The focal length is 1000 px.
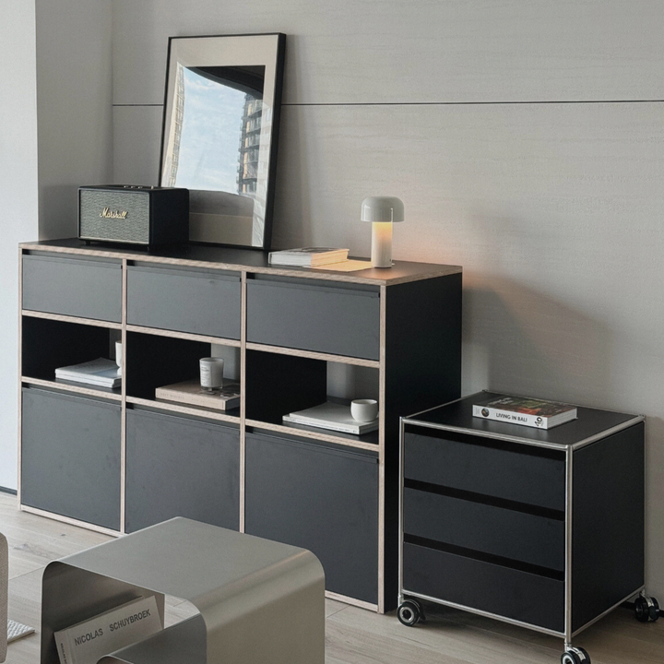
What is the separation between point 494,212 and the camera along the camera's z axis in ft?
10.5

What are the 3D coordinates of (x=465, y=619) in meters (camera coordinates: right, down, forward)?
(0.40, 0.87, 3.03)

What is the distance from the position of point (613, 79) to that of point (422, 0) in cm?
71

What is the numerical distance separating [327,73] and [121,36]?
40.5 inches

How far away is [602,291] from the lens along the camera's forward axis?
3047 mm

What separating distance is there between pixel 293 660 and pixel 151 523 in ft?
4.89

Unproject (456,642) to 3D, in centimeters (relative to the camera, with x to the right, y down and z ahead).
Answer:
(36, 89, 288)

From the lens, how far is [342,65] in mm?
3461

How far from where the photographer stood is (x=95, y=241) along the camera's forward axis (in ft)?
12.3

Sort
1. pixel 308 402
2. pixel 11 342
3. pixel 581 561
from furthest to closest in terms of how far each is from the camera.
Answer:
pixel 11 342, pixel 308 402, pixel 581 561

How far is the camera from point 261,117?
3.59 metres

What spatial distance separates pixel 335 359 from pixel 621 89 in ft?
3.81

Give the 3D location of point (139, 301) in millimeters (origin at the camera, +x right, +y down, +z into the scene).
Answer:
(-673, -108, 3510)

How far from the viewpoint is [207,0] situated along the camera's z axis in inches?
148

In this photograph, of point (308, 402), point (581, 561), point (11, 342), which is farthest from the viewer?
point (11, 342)

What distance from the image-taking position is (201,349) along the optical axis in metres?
3.87

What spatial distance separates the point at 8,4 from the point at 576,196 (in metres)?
2.28

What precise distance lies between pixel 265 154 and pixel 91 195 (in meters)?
0.68

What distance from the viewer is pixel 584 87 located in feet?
9.86

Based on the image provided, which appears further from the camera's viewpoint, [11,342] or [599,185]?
[11,342]

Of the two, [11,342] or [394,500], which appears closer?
[394,500]

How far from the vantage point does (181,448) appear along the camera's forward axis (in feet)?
11.4

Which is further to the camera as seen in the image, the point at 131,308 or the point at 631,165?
the point at 131,308
